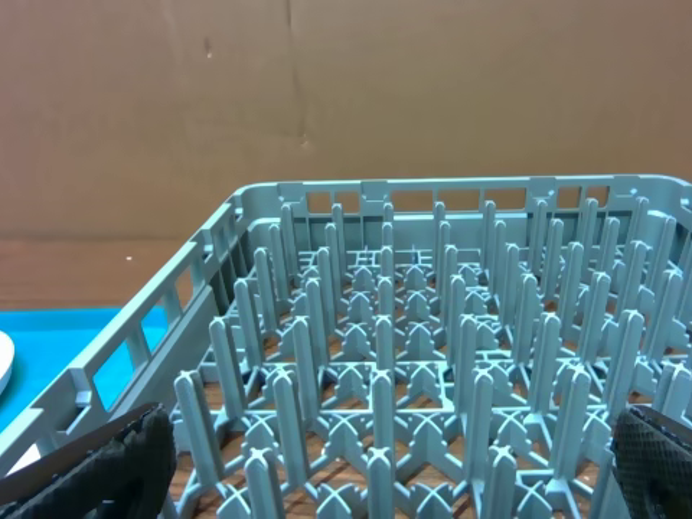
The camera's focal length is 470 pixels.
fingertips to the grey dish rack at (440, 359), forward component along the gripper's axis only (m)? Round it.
It's 0.23 m.
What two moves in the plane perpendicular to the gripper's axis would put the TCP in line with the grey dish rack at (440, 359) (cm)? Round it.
Move 4 cm to the right and 16 cm down.
